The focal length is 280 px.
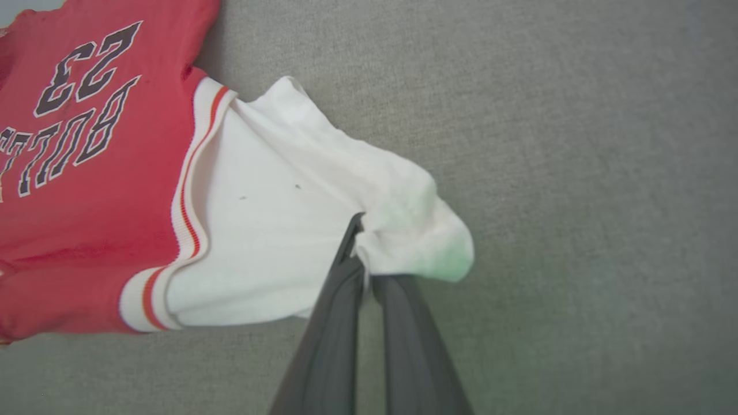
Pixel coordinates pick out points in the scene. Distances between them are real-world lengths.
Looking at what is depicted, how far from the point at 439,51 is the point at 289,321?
0.527ft

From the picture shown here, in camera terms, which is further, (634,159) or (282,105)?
(282,105)

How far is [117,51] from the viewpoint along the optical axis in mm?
210

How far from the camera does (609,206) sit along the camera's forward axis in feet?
0.382

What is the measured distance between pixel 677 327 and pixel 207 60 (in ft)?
0.938

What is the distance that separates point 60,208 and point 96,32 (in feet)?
0.539

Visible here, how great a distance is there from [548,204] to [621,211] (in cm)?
2.9

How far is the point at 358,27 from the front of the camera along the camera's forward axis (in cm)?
17.2

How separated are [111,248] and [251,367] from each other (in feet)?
0.365

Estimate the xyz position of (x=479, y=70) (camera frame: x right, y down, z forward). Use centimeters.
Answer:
(5.8, -7.1, 14.6)

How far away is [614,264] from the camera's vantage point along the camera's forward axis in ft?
0.360

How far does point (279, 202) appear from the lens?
14.0cm

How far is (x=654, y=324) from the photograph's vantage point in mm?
102

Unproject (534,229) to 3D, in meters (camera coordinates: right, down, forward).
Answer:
(0.072, 0.011, 0.120)

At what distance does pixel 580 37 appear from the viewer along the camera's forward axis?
14.2 cm

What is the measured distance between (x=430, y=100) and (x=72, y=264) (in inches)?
9.05

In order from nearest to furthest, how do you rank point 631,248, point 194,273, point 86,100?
1. point 631,248
2. point 194,273
3. point 86,100

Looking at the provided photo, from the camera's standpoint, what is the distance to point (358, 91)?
15.5 cm

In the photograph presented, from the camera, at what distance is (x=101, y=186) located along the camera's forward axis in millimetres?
167

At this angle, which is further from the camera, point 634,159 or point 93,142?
point 93,142

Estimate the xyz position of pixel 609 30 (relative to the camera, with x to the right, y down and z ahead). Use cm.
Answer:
(12.7, -9.2, 14.0)

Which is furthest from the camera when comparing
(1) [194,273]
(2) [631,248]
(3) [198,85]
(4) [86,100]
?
(4) [86,100]

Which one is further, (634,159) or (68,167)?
(68,167)
